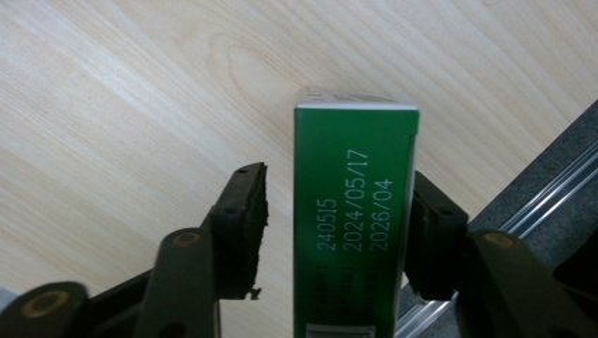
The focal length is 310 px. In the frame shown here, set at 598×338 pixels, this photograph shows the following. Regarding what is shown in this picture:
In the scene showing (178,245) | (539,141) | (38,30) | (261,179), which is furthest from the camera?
(539,141)

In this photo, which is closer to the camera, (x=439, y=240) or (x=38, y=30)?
(x=439, y=240)

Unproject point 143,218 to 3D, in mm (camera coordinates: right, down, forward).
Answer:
(-116, 38, 228)

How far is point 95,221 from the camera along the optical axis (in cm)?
22.8

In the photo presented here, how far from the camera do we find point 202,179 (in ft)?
0.722

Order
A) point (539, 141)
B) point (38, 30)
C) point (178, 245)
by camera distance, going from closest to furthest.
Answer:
point (178, 245) → point (38, 30) → point (539, 141)

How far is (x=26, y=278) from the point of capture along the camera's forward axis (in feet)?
0.787

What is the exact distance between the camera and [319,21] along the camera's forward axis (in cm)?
19.2

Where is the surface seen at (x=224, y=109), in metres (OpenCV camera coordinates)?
(-0.049, -0.040, 0.206)

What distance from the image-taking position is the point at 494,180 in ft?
0.733

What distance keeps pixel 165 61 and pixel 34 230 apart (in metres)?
0.165

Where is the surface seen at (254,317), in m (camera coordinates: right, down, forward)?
(-0.037, 0.124, 0.254)

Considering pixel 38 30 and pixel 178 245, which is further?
pixel 38 30

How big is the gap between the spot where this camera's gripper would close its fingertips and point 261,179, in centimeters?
2.6

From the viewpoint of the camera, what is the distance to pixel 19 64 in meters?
0.196

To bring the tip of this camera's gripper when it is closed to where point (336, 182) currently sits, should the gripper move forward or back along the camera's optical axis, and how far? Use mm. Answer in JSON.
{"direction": "back", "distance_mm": 33}

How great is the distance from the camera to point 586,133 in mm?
887

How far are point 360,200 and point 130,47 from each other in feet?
0.619

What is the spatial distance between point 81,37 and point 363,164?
0.209m

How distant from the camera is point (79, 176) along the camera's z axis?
0.218 m

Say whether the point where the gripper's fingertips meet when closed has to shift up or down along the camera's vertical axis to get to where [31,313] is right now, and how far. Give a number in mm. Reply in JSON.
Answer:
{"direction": "down", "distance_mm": 17}

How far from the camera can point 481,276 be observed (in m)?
0.061

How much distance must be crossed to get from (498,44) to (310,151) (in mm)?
197

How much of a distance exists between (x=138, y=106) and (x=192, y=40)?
0.057 m

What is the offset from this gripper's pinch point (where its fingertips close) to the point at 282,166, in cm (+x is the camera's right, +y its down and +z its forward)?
(-2.0, -0.8, 10.6)

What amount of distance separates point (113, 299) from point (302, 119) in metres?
0.053
